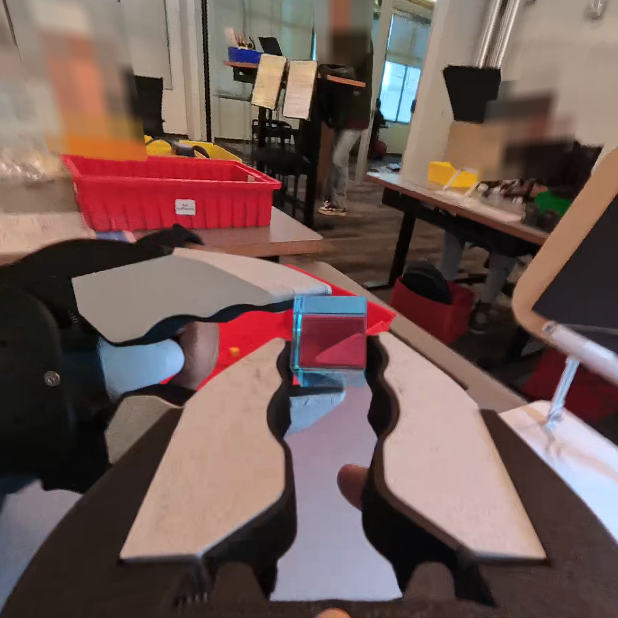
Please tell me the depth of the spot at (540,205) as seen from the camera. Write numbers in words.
One hundred sixty-eight centimetres.
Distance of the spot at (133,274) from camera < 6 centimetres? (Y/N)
N.
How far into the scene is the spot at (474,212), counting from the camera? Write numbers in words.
One hundred seventy-seven centimetres.
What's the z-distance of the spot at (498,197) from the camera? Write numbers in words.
Two hundred twenty-one centimetres.
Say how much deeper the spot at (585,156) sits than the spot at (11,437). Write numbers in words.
Two hundred six centimetres.
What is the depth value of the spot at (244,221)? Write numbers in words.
Ninety-six centimetres.
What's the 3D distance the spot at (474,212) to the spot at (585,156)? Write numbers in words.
One hundred one centimetres.
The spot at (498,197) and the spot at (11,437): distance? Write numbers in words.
Two hundred forty-seven centimetres.
